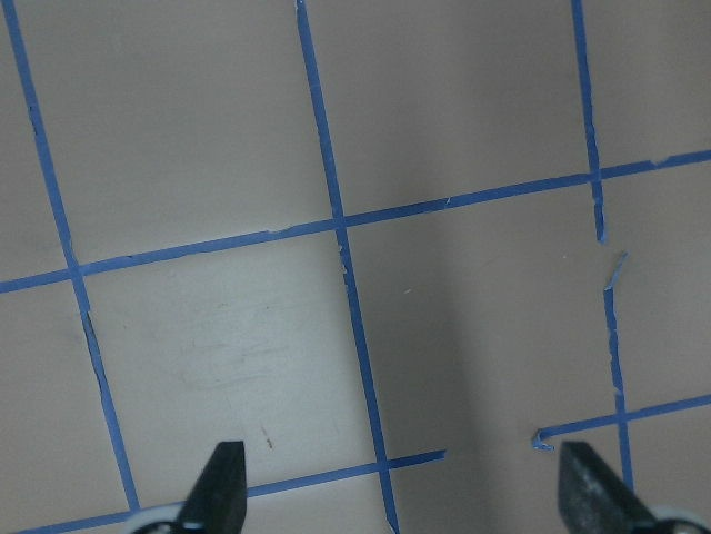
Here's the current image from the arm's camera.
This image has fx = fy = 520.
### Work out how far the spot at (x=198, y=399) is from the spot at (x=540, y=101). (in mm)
418 millimeters.

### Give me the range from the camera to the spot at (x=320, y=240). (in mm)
472 millimeters.

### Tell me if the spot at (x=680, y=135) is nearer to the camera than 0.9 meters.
Yes.

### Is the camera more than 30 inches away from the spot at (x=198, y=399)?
No.

